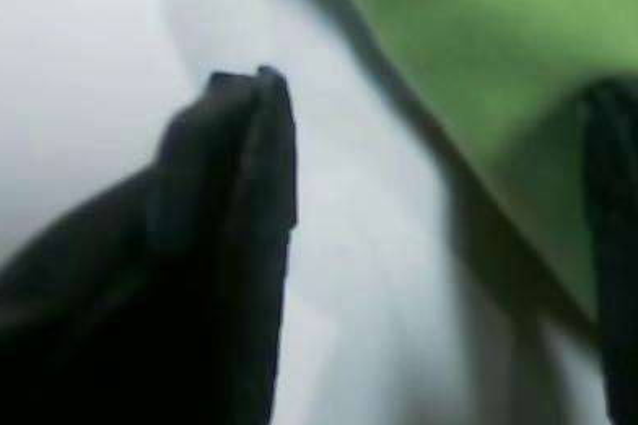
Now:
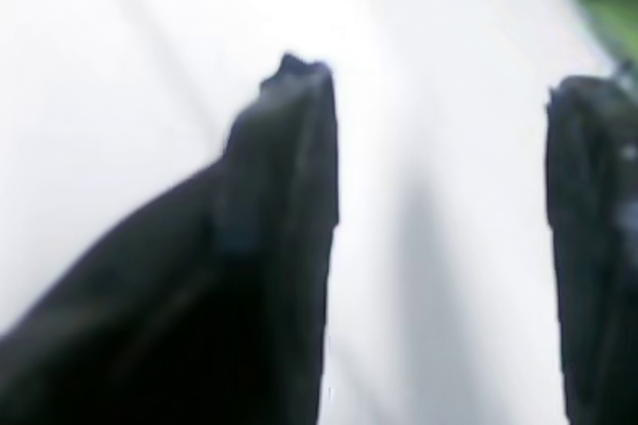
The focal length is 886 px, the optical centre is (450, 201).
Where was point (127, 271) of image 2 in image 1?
on the gripper
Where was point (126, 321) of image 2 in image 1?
on the gripper
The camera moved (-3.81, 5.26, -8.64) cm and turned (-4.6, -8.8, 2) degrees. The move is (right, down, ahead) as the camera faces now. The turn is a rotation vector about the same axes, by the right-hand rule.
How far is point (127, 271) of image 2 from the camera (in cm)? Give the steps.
Match in image 1: it moves with the camera, so can't triangulate
Estimated depth ~ 7.6 cm
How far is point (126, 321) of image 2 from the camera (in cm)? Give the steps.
Match in image 1: it moves with the camera, so can't triangulate
Estimated depth ~ 7.2 cm
